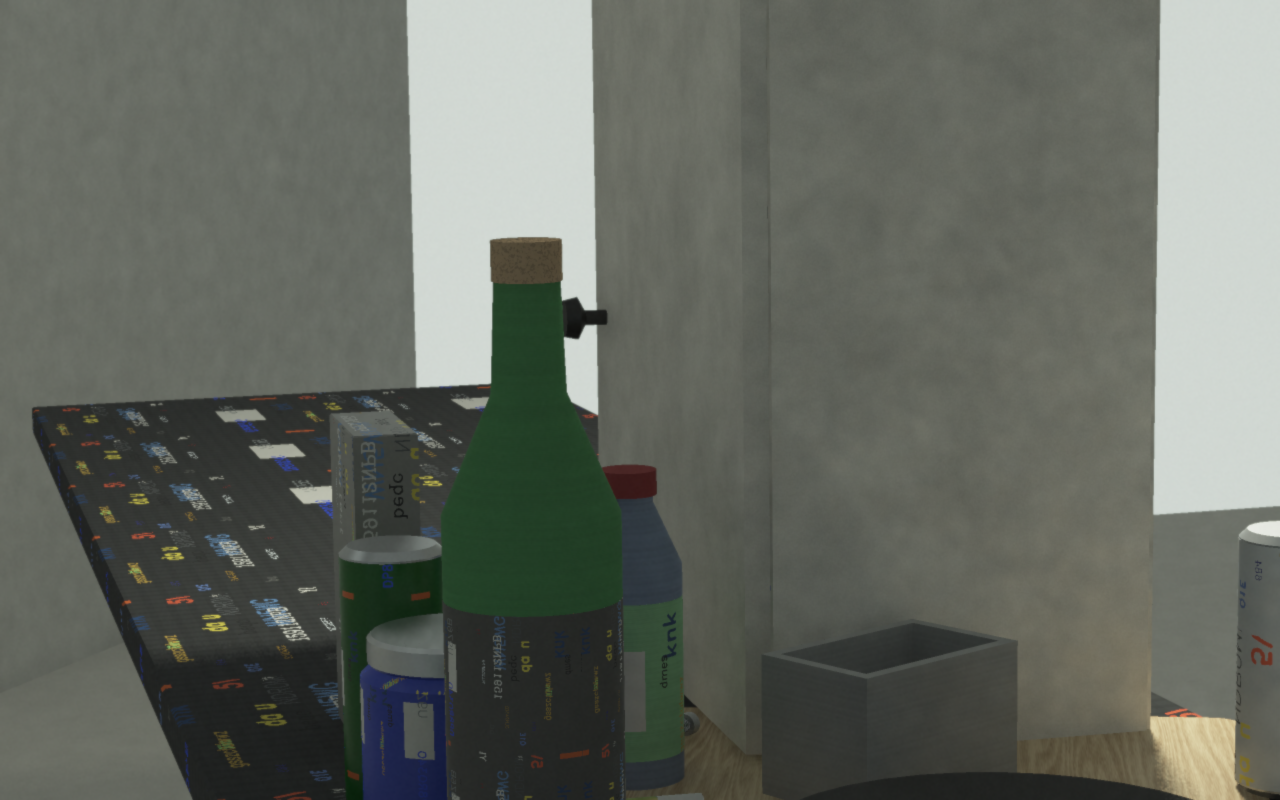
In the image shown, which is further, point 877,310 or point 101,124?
point 101,124

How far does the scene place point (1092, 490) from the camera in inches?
55.74

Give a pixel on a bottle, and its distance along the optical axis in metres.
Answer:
(532, 568), 1.061 metres

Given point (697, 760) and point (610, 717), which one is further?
point (697, 760)

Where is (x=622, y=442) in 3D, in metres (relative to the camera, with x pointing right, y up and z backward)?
(-0.011, -0.027, -1.654)

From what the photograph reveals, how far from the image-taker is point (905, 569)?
139.7cm

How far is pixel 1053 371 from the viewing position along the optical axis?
140.1cm

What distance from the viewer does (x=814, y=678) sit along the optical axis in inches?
50.99

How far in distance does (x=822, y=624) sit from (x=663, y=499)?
192 millimetres

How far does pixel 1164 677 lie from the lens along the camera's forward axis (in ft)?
15.78

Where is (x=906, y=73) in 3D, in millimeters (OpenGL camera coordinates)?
(139, 170, -1361)

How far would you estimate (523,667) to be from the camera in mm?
1066

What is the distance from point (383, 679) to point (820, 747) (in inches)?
9.04

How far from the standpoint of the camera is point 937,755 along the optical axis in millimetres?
1309

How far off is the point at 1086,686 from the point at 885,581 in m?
0.13

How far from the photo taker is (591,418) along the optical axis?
8.728 feet

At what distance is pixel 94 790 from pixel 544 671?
3.26 m

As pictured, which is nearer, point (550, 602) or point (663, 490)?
point (550, 602)
